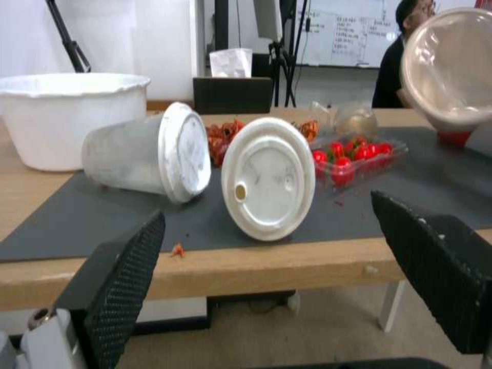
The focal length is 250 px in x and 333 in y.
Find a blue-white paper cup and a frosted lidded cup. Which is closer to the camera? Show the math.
Blue-white paper cup: at (268, 177), depth ~ 22.7 cm
Frosted lidded cup: at (144, 154), depth ~ 27.0 cm
Depths: 22.7 < 27.0
Closer to the camera: blue-white paper cup
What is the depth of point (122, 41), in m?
0.734
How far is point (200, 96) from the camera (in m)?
0.703
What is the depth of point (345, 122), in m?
0.522
